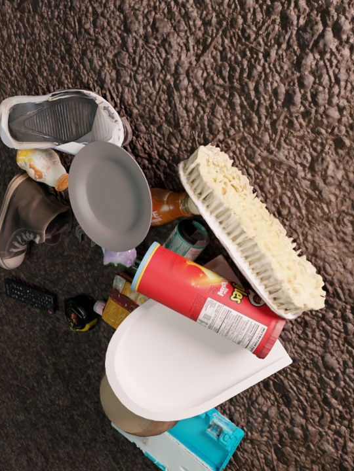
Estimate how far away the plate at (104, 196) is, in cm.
94.4
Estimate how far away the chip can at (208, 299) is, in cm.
87.1
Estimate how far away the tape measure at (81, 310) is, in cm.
117.8
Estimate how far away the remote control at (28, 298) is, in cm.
129.2
